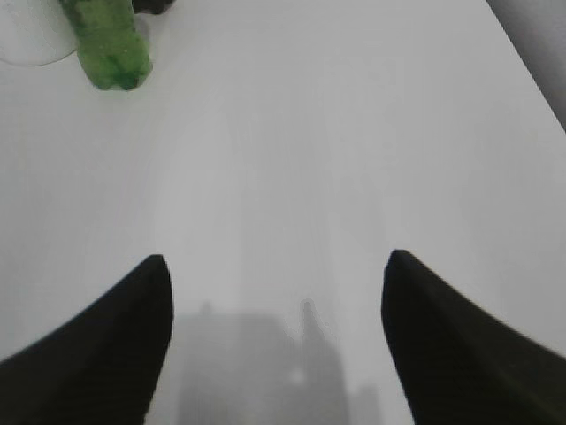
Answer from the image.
Along the camera's optical axis, how much farther is the surface at [179, 60] than the surface at [499, 236] (mm)? Answer in JSON. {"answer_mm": 105}
Can you tell if the surface at [128, 17] is more than 200 millimetres away from the camera? Answer in JSON. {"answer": true}
Measure how much further back the surface at [156, 165] is relative to the surface at [416, 351]. Report lengths in mm. Answer in JSON. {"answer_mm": 248}
So how far is the surface at [499, 236] from the surface at [156, 165] (mm)? Answer in JSON. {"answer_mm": 263}
Depth reading at the surface at [133, 287] (mm)? Answer in JSON. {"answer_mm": 99}
how far away is the surface at [333, 231] from the camera in this shot
Report lengths in mm. Answer in JSON. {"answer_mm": 313}
How far is the surface at [128, 17] located from the surface at [133, 287] (mm)? Answer in JSON. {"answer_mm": 322}
